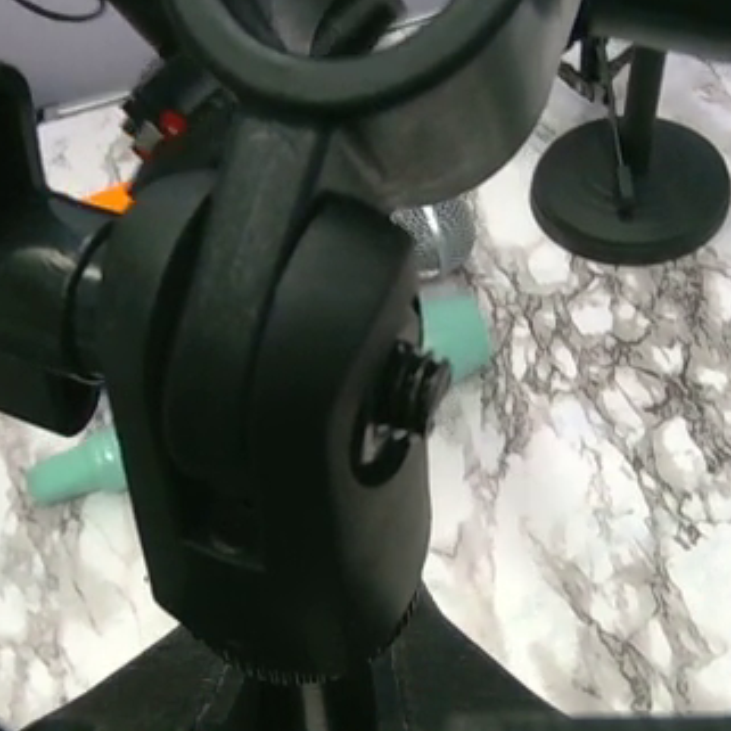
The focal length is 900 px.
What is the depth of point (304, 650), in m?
0.067
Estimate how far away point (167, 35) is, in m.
0.286
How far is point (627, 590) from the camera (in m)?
0.387
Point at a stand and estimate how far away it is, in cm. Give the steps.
Position in the image: (629, 192)
Opposite edges: (565, 135), (729, 191)
Apparent span = √((729 - 565)² + (191 - 135)²) = 173 px
True span ≈ 9.8 cm
Distance = focal length · true span / apparent span = 900 · 9.8 / 173 = 51.0 cm
